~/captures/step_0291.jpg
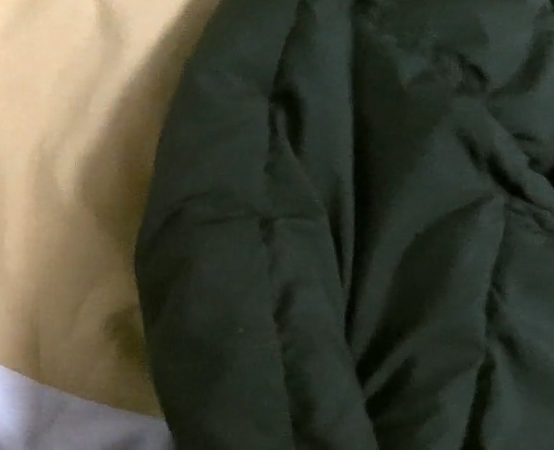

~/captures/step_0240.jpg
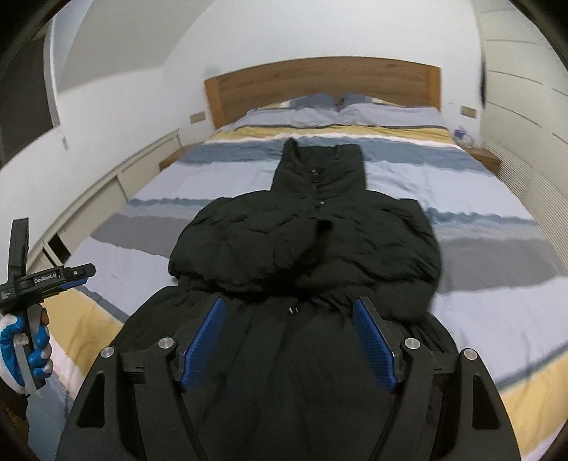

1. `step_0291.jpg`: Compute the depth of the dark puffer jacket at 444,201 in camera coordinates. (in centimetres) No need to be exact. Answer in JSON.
{"value_cm": 11}
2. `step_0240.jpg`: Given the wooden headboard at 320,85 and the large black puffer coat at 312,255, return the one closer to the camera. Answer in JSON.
{"value": "large black puffer coat"}
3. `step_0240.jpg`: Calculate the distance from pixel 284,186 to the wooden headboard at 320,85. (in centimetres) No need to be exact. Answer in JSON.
{"value_cm": 122}
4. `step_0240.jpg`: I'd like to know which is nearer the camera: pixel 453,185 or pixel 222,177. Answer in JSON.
{"value": "pixel 453,185"}
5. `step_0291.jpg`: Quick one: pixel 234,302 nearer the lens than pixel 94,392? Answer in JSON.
{"value": true}
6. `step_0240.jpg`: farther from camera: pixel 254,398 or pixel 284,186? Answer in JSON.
{"value": "pixel 284,186"}
